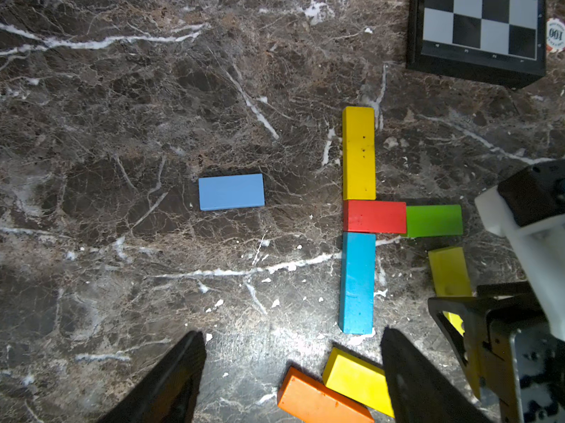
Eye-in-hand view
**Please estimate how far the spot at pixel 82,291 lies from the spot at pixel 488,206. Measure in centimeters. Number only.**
34.0

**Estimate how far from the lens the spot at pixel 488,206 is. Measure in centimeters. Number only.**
15.7

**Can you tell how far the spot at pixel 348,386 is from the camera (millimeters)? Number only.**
225

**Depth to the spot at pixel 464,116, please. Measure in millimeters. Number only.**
260

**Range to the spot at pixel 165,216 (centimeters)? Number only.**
23.6

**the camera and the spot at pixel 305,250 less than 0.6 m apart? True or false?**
True.

